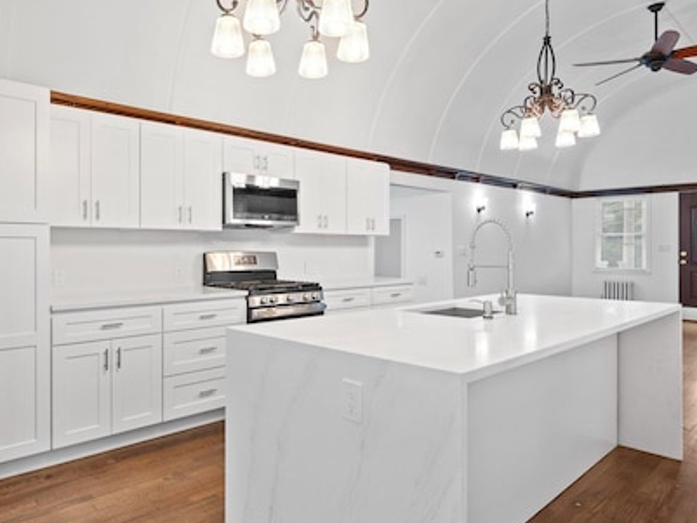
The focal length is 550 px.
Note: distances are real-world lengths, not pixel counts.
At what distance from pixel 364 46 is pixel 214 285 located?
2.81 meters

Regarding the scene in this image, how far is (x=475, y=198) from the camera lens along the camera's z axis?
8284mm

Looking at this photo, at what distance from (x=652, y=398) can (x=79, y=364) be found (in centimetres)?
355

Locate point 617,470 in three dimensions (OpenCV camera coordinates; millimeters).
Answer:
(1532, 1206, 3451)

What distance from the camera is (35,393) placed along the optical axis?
2949 millimetres

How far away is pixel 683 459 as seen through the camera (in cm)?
363

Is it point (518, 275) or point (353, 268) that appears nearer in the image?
point (353, 268)

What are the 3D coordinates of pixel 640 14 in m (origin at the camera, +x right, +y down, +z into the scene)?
(3.29, -2.84, 6.74)

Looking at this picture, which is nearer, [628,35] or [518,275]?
[628,35]

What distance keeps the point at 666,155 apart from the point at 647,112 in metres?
0.83

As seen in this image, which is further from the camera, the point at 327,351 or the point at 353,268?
the point at 353,268

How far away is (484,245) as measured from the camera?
857cm

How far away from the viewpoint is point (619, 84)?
9380 mm

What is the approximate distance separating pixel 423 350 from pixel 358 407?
0.98 ft

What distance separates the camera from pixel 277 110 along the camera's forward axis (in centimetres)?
499

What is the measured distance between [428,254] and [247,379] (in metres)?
5.90

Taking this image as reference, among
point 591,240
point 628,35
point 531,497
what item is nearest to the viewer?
point 531,497

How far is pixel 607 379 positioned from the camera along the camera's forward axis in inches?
144

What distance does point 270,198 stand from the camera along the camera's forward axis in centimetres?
482

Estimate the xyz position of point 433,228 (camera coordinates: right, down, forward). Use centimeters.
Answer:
(115, -47, 788)

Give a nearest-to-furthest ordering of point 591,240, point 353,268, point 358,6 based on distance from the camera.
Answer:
point 358,6 < point 353,268 < point 591,240

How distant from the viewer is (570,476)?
126 inches

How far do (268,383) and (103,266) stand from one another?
2.45 meters
